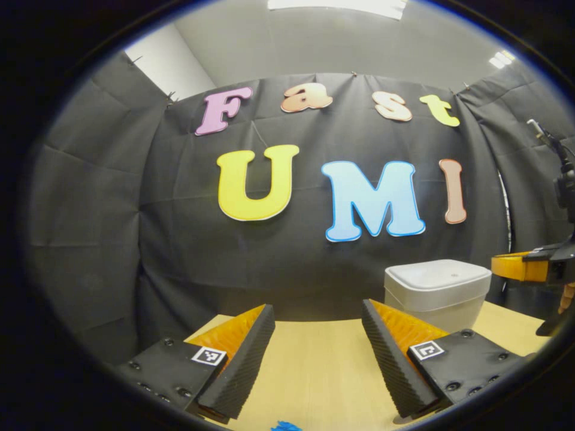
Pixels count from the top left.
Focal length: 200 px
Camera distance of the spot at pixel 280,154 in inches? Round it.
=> 30
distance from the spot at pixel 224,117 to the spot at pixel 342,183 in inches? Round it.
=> 30
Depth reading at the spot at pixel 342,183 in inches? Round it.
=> 28
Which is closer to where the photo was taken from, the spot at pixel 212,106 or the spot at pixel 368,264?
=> spot at pixel 368,264
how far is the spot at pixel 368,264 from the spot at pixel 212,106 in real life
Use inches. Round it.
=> 49
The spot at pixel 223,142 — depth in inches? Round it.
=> 33
